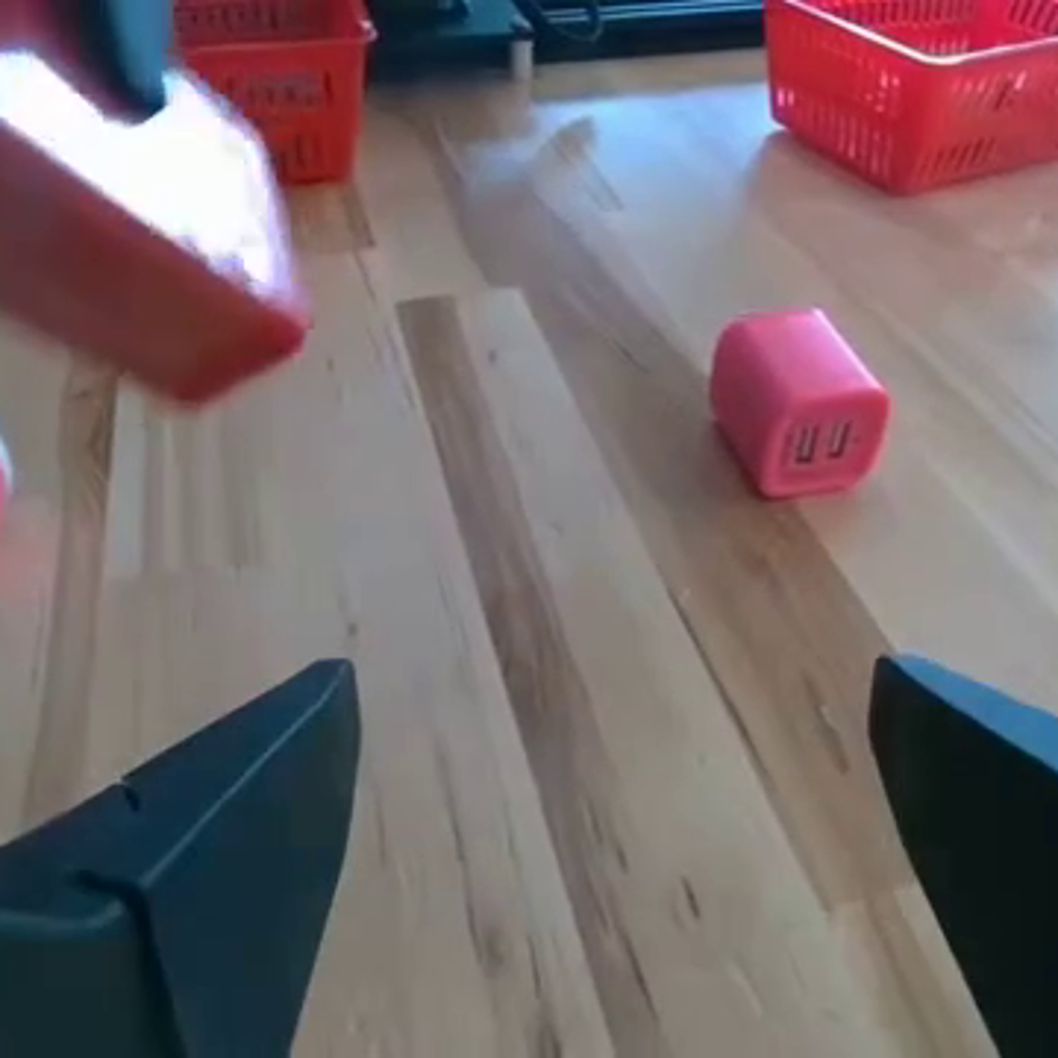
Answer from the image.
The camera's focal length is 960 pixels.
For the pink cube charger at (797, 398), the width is 0.045 m.
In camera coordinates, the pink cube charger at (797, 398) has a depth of 0.233 m.
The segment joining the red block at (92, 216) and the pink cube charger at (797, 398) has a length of 0.167 m.
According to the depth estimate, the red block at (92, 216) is 0.112 m from the camera.
